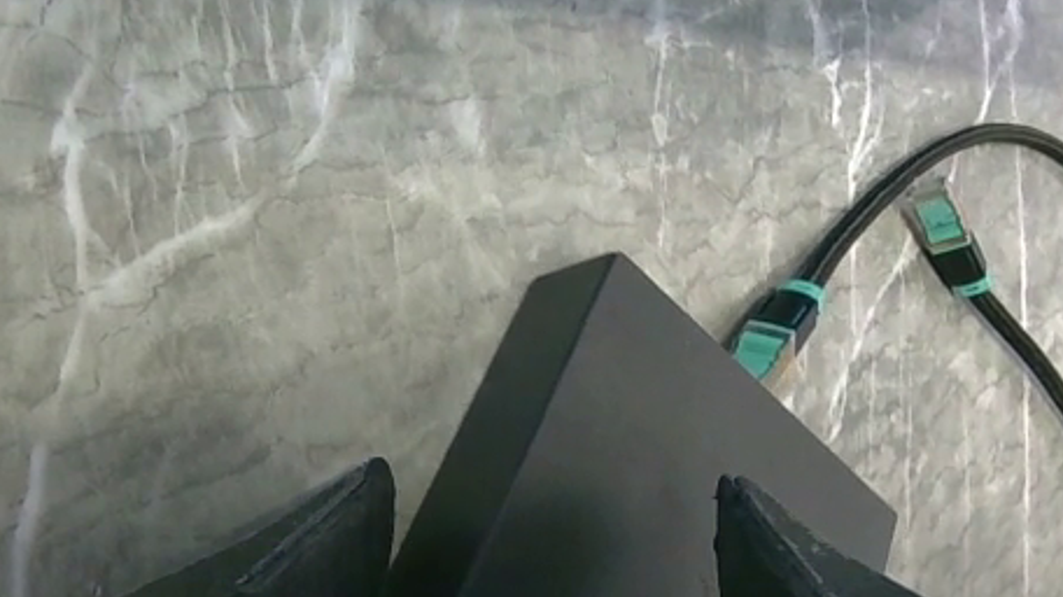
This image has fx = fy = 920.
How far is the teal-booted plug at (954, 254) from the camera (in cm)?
30.2
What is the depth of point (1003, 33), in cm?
34.2
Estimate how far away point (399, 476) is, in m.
0.158
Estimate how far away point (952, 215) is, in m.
0.281
